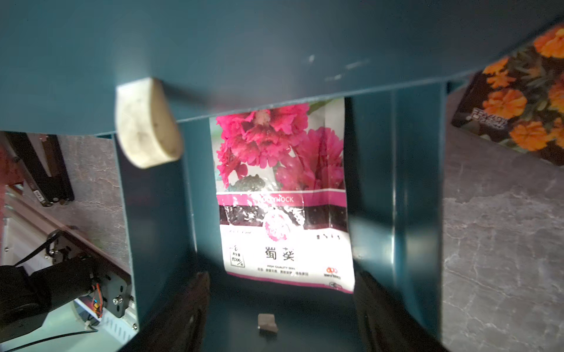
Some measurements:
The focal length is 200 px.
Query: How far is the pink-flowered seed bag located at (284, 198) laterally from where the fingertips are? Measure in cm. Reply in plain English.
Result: About 0.3 centimetres to the right.
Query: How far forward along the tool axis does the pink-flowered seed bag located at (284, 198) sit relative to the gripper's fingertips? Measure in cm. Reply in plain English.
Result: 6.5 centimetres or so.
